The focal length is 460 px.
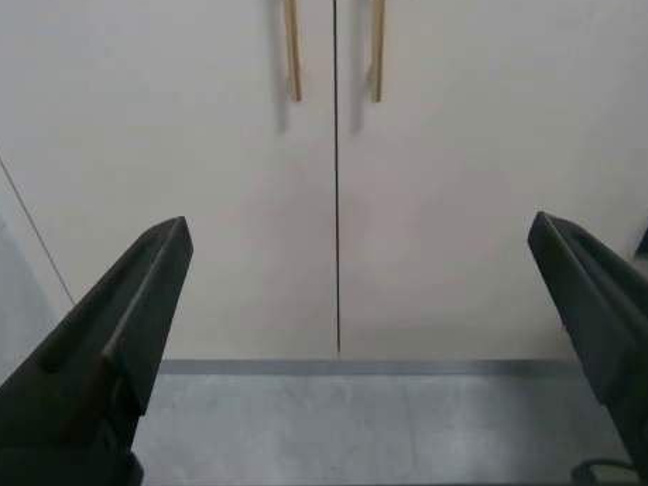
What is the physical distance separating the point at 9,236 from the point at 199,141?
30.4cm

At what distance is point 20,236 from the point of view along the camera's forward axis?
2.018ft

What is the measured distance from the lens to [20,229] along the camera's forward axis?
60.8 cm

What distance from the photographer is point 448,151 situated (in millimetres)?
523

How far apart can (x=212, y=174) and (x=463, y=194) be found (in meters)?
0.30

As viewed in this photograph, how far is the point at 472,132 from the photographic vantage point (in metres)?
0.51

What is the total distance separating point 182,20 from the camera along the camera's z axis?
44.5 cm

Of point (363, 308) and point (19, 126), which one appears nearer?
point (19, 126)

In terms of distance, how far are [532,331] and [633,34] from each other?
432 mm

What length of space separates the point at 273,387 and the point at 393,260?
1.194ft

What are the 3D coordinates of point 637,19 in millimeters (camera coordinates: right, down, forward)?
(298, -213, 431)

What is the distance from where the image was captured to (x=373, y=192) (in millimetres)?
561

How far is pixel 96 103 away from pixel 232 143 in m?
0.15

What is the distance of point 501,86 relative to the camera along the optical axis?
0.48 meters

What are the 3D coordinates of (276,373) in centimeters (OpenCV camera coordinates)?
(-8.8, 24.0, 84.1)

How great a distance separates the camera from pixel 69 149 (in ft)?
1.75

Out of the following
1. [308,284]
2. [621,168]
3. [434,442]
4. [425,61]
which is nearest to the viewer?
[425,61]

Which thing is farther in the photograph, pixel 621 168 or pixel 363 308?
pixel 363 308

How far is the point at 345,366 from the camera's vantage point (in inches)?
32.47

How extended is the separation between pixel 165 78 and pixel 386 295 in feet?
1.32

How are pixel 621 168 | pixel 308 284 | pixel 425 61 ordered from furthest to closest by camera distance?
pixel 308 284, pixel 621 168, pixel 425 61

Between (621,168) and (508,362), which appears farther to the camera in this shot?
(508,362)

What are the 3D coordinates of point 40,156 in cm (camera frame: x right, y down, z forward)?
(-33.3, -10.2, 54.1)
